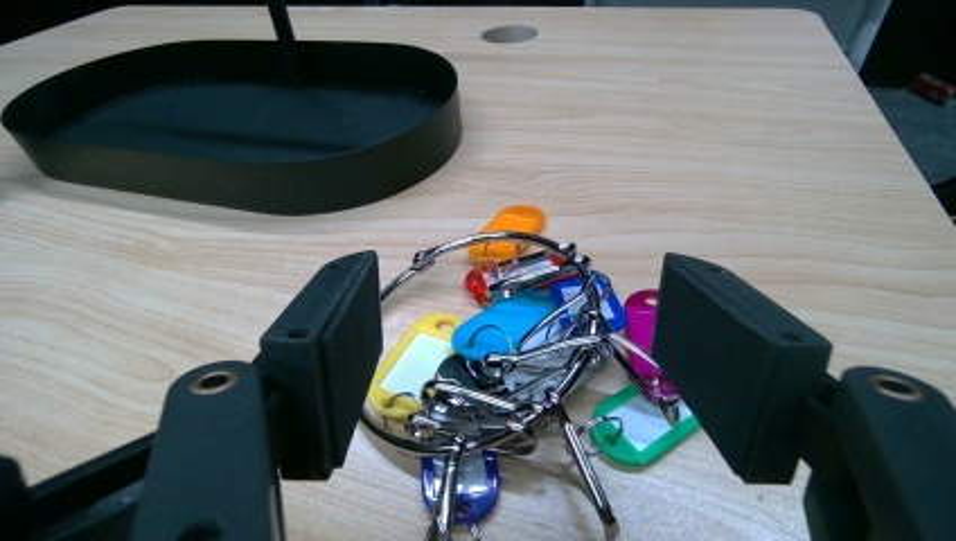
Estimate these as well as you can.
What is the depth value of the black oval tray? 0.329 metres
